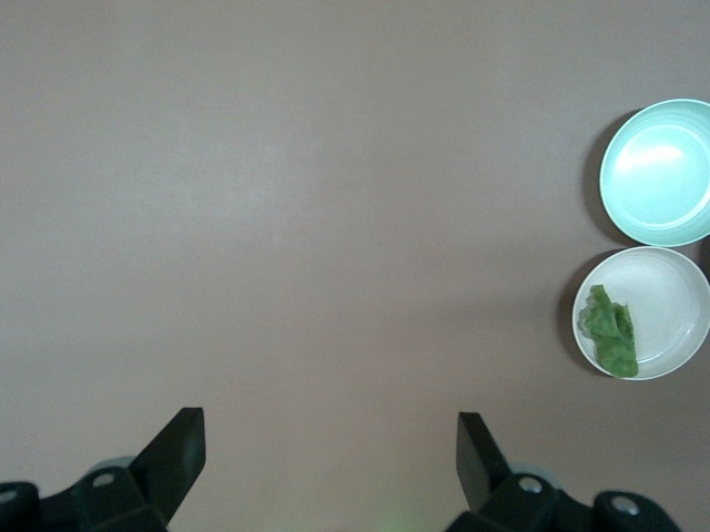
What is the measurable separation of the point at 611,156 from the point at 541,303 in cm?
22.5

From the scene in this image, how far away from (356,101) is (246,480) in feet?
2.000

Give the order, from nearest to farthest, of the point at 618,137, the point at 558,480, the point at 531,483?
the point at 531,483 < the point at 618,137 < the point at 558,480

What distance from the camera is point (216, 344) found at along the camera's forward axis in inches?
25.90

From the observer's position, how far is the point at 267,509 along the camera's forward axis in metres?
0.697

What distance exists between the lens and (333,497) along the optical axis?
0.690 metres

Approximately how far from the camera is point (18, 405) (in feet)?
2.228

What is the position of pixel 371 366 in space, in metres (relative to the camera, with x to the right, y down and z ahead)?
(0.019, 0.146, 0.657)

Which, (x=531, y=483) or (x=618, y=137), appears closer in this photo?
(x=531, y=483)

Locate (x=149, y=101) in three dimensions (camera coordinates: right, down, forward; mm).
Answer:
(-298, -241, 607)

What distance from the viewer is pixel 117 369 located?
667 millimetres

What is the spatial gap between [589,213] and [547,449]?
14.53 inches

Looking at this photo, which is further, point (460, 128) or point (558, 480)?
point (558, 480)

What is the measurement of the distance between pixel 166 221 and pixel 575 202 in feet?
1.949

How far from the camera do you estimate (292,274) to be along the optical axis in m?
0.639

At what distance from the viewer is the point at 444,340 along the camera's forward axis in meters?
0.648

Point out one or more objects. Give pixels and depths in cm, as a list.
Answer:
- lettuce (612, 330): 60.0 cm
- beige-pink plate (671, 305): 62.5 cm

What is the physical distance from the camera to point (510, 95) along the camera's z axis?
595 millimetres
